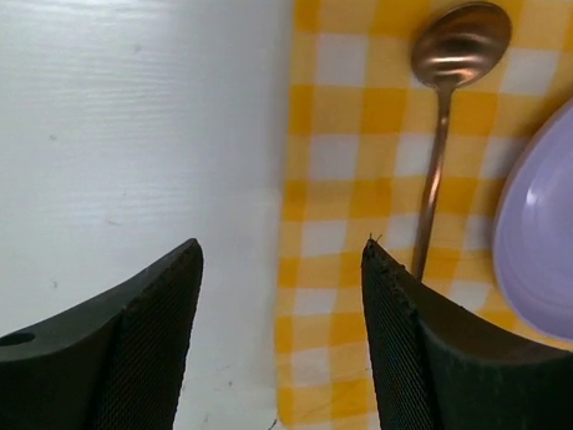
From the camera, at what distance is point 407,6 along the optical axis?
22.8cm

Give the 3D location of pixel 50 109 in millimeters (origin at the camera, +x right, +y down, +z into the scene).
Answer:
(-117, -53, 243)

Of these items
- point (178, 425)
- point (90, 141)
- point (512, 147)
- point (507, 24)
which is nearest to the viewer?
point (507, 24)

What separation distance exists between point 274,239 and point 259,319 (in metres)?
0.061

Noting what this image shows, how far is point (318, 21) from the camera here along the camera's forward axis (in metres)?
0.228

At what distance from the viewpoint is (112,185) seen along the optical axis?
0.872ft

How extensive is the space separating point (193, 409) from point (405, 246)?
0.627 feet

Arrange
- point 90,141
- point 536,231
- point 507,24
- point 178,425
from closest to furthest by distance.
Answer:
point 507,24
point 90,141
point 536,231
point 178,425

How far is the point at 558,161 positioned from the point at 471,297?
10.3 centimetres

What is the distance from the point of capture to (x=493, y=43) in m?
0.231

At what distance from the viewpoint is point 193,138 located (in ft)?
0.846

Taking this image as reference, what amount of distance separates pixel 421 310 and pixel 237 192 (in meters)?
0.194

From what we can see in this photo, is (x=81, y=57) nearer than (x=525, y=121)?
Yes

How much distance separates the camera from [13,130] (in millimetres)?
246

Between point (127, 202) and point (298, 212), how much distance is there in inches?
3.72

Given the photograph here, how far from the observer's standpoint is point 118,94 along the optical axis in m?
0.243

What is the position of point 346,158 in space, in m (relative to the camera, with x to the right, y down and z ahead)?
(0.033, -0.030, 0.264)

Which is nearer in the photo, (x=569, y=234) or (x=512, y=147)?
(x=512, y=147)

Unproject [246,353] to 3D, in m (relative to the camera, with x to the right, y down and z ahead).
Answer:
(-0.027, 0.093, 0.334)

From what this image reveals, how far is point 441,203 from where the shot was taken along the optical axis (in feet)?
0.943

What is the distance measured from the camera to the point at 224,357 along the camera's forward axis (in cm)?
33.4

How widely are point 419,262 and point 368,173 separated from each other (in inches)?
2.91

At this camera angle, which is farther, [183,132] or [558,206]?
[558,206]
